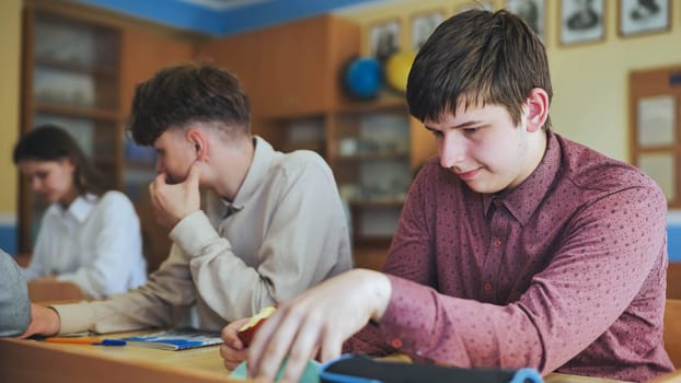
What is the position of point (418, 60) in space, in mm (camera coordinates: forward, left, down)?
(1104, -120, -201)

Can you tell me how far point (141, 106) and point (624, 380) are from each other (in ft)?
3.85

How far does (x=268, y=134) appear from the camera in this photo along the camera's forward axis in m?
6.07

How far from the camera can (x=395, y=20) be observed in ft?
17.9

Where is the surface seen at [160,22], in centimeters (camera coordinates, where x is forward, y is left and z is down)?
(612, 153, -144)

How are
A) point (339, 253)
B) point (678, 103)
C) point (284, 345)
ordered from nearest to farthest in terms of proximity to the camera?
point (284, 345) → point (339, 253) → point (678, 103)

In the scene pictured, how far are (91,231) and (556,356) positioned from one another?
226 cm

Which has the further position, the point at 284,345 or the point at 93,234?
the point at 93,234

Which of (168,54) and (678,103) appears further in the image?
(168,54)

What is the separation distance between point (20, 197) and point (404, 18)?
312 cm

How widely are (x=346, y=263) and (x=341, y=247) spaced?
0.13ft

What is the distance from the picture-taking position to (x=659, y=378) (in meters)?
0.81

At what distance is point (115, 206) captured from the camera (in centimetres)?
275

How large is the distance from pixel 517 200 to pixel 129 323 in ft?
2.77

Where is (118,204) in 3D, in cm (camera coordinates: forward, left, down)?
(277, 85, 5)

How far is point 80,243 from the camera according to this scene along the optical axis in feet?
9.14

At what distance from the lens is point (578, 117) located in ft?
14.9

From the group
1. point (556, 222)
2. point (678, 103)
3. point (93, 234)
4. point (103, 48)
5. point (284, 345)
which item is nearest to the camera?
point (284, 345)

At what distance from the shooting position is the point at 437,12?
17.2 feet

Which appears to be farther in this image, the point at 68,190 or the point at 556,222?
the point at 68,190

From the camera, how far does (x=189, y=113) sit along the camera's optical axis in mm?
1651

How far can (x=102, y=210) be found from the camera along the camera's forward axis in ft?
9.02

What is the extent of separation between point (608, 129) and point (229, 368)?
390cm
